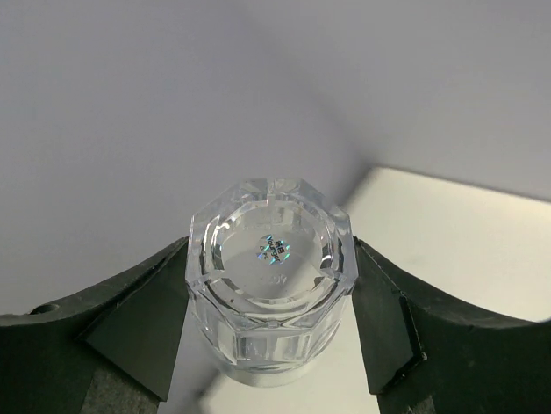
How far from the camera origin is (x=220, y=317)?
0.134 metres

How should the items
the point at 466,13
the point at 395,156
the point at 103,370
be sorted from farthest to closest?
the point at 395,156
the point at 466,13
the point at 103,370

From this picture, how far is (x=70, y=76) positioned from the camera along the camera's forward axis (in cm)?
57.8

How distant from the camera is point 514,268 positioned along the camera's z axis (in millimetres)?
494

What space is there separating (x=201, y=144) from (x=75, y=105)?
8.92 inches

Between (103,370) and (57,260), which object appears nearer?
(103,370)

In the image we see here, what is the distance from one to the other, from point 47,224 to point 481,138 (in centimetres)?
73.1

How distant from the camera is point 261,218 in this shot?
0.153m

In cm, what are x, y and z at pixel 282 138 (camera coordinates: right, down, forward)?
(1.7, -15.5, 78.0)

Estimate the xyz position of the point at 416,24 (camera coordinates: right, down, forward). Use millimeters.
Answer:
(171, -221, 408)

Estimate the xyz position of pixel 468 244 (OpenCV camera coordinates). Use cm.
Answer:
(32.2, 6.3, 56.4)

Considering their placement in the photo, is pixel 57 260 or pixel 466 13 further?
pixel 57 260

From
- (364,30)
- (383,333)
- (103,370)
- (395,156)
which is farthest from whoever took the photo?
(395,156)

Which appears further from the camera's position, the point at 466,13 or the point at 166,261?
the point at 466,13

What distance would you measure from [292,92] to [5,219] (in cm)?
59.2

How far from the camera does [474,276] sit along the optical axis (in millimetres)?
527

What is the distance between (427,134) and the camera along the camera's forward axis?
0.585m

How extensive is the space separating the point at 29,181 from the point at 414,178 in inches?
28.85

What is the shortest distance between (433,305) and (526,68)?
15.73 inches

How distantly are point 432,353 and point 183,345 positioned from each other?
0.821 meters

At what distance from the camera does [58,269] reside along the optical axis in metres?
0.642

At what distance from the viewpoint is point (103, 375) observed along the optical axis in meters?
0.078

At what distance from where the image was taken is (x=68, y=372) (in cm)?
6.6
